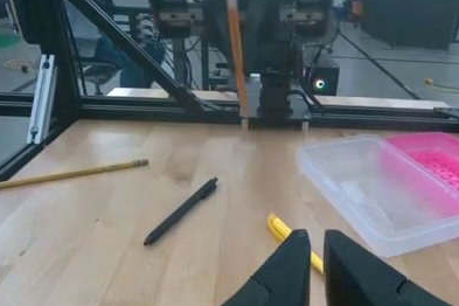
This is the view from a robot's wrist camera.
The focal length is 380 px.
The axial distance from the jaws to the orange pencil near (238, 43) is 296 millimetres.
The left/right gap between the gripper fingers and the black pen near (207, 189) measures 105 millimetres to the left.
Laterally, the orange pencil near (238, 43) lies away from the gripper tips by 54 millimetres to the left.
The approach depth from the fingertips to the black pen near (207, 189) is about 342 millimetres.
